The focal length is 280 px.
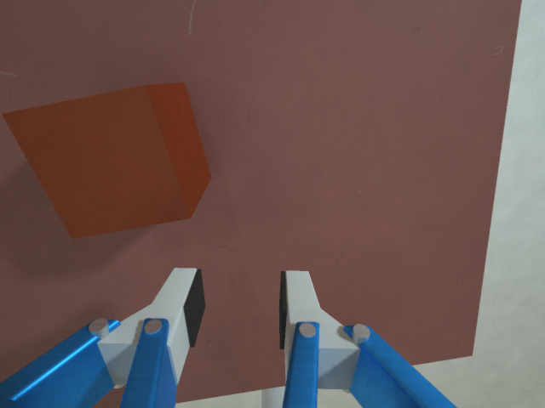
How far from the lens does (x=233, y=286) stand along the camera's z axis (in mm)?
162

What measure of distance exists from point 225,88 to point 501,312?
4.323ft

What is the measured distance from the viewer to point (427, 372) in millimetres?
1149

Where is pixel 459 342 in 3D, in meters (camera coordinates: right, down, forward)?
(0.125, 0.093, 0.187)

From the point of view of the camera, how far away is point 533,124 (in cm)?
74.0

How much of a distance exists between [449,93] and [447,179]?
0.04 m

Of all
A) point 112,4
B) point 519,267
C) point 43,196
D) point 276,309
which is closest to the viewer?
point 112,4

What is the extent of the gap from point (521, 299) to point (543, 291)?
0.07 m

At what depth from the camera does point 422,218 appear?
14.7cm

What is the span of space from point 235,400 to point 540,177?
135.6 centimetres

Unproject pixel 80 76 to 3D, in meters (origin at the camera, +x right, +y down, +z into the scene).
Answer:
(-0.079, -0.052, 0.115)

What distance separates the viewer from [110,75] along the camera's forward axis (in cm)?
11.5

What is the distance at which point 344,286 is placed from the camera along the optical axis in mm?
164

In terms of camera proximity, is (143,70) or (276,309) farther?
(276,309)

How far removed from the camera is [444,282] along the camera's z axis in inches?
6.52

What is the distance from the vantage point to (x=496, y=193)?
82.0 centimetres

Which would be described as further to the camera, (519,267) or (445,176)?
(519,267)
